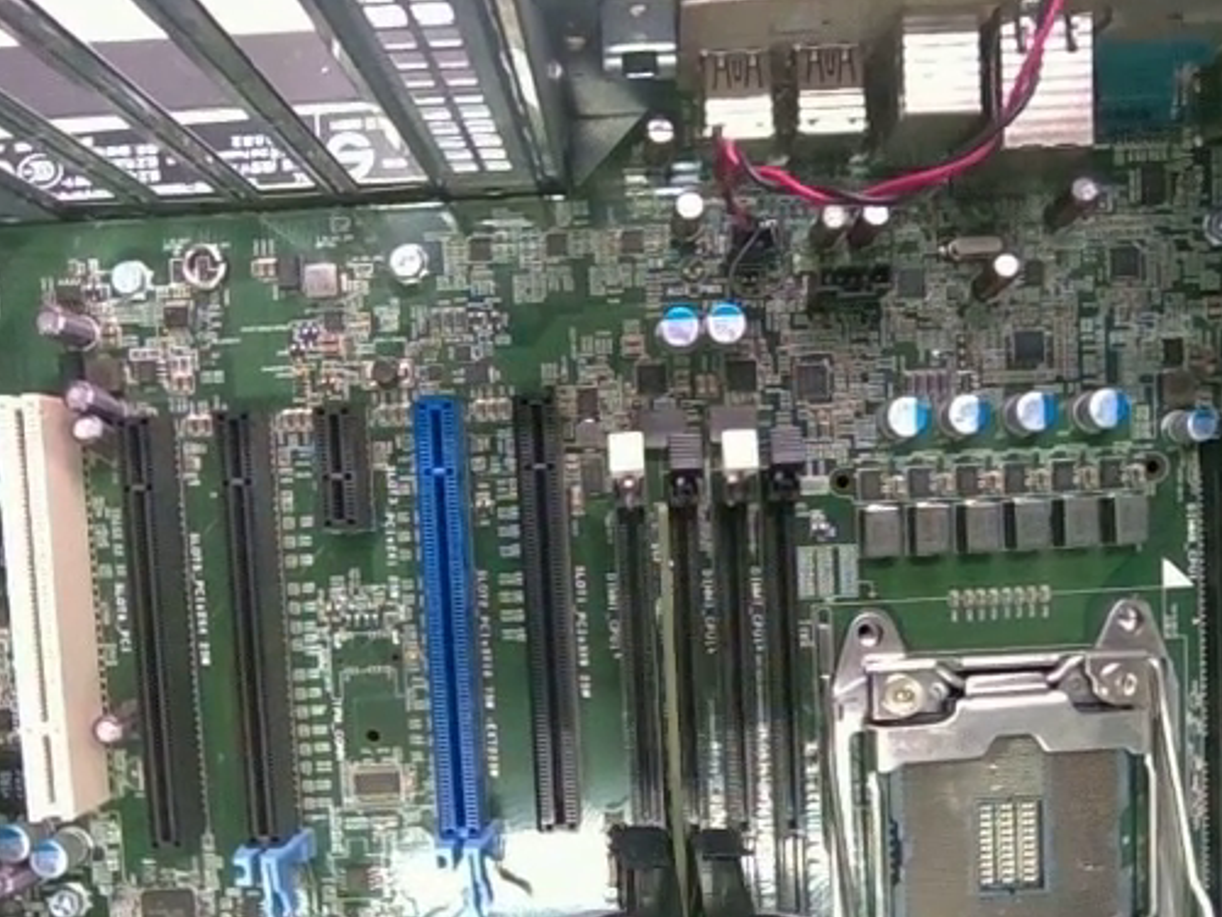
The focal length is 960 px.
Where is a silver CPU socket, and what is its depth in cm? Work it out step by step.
Pixel: (1011, 813)
Edges: (825, 820), (1188, 807)
Size in pixels = √((1188 - 825)² + (820 - 807)²) = 363 px
True size ≈ 7.6 cm
Depth = focal length × true size / size in pixels = 960 × 7.6 / 363 = 20.1 cm
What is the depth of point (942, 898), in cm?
20.4
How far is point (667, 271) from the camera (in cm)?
20.0
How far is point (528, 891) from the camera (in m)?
0.206
